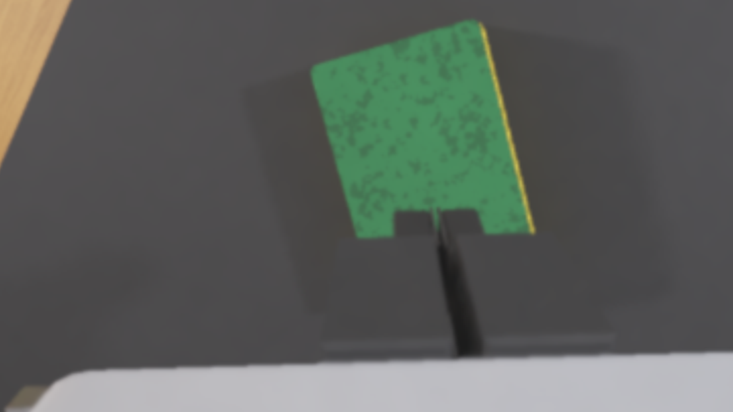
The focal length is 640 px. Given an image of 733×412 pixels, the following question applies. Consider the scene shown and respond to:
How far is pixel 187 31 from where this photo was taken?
27.0 centimetres

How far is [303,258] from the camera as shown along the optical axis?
0.920ft

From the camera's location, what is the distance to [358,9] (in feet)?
0.824

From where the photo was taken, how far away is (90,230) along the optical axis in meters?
0.302

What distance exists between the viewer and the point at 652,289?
0.249m

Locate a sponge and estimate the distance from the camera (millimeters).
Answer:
(423,130), 229 millimeters
